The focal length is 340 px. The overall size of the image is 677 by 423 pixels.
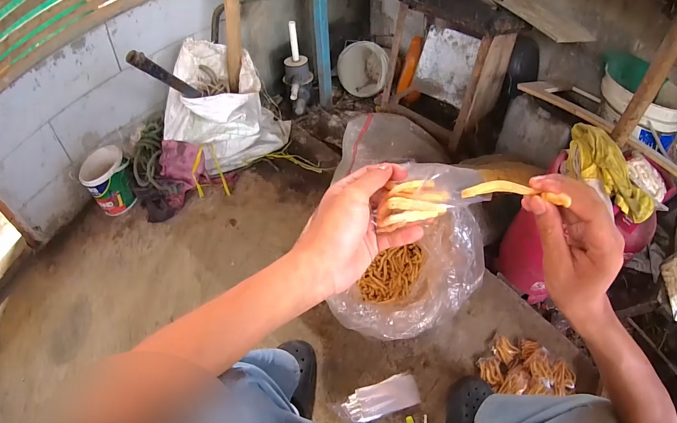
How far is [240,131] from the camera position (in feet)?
3.509

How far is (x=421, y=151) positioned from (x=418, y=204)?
76.6 cm

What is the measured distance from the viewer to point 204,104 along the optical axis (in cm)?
90.8

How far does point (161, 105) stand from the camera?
1173 millimetres

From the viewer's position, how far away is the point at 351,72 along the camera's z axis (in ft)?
4.858

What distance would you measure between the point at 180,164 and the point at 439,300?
852 mm

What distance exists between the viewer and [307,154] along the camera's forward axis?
1199 mm

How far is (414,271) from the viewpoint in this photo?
0.809 metres

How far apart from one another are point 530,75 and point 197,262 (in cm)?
132.8

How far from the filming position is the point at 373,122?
1.057m

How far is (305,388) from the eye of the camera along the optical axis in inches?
26.53

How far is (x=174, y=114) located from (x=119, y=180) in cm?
28.9

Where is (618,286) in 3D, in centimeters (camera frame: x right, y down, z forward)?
(97.8, 23.2, 87.9)

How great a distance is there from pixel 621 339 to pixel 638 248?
0.668m

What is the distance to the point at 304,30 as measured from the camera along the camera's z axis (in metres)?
1.359

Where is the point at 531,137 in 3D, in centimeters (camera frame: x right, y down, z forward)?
(66.0, -27.3, 103.5)

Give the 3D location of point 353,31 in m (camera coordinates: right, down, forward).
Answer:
(0.065, -0.916, 1.567)

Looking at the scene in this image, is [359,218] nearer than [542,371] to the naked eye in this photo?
Yes

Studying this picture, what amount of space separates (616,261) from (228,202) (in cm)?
105.3
